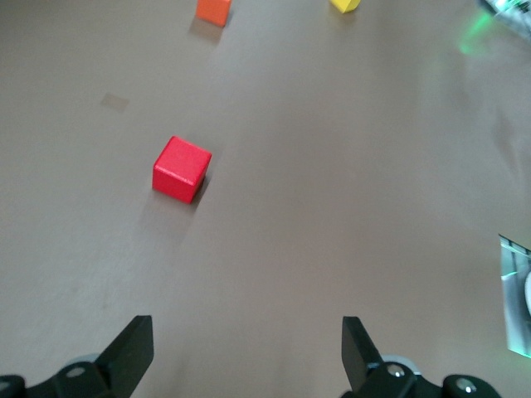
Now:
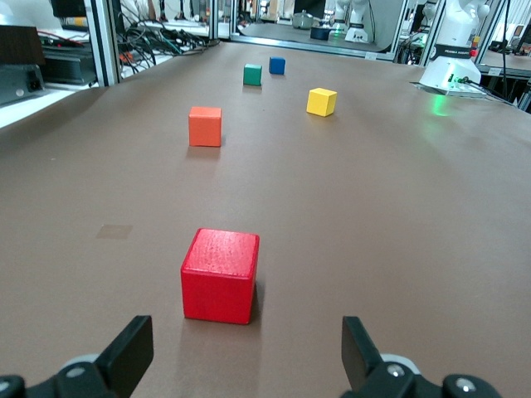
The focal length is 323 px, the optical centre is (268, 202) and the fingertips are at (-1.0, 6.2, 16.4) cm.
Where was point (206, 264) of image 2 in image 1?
[170, 166]
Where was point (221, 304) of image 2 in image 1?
[175, 190]
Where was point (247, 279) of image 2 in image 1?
[193, 184]
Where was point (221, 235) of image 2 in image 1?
[186, 147]
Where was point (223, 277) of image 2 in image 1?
[178, 179]
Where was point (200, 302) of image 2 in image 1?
[162, 185]
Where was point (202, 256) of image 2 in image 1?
[169, 159]
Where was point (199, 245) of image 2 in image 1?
[169, 150]
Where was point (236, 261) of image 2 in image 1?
[189, 170]
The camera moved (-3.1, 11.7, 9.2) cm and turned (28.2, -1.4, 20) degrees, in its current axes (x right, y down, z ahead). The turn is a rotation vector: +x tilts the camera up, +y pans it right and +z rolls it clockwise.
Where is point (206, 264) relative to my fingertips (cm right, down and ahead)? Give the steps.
Match in image 1: (170, 166)
Lens distortion: small
Corrected for the turn = (170, 166) rotated by (-28.2, 1.4, -20) degrees = (192, 367)
Parallax in y = 367 - 264 = 103 px
Pixels from centre = 367 - 202 = 165 px
Depth = (focal length * move down - pixels from centre * move ahead) / parallax = (323 * 11.7 - 165 * 9.2) / 103 = (3779.1 - 1518) / 103 = 2261.1 / 103 = 22.0 cm
Right of the camera = (x - centre x) * depth / focal length = (206 - 268) * 22.0 / 323 = -4.2 cm
Down from the camera = (y - centre y) * depth / focal length = (264 - 202) * 22.0 / 323 = 4.2 cm
Offset = (right, down, depth) - fingertips = (-4.2, 4.2, 22.0) - (-1.0, 6.2, 16.4) = (-3.2, -2.0, 5.6) cm
Between the fingers? no
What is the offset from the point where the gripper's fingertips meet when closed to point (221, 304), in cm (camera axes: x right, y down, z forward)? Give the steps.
Match in image 1: (175, 190)
Lens distortion: small
Corrected for the turn = (175, 190) rotated by (-28.2, 1.4, -20) degrees = (203, 394)
Parallax in y = 394 - 304 = 90 px
Pixels from centre = 394 - 202 = 192 px
Depth = (focal length * move down - pixels from centre * move ahead) / parallax = (323 * 11.7 - 192 * 9.2) / 90 = (3779.1 - 1766.4) / 90 = 2012.7 / 90 = 22.4 cm
Right of the camera = (x - centre x) * depth / focal length = (221 - 268) * 22.4 / 323 = -3.3 cm
Down from the camera = (y - centre y) * depth / focal length = (304 - 202) * 22.4 / 323 = 7.1 cm
Offset = (right, down, depth) - fingertips = (-3.3, 7.1, 22.4) - (-1.0, 6.2, 16.4) = (-2.3, 0.9, 6.0) cm
Between the fingers? no
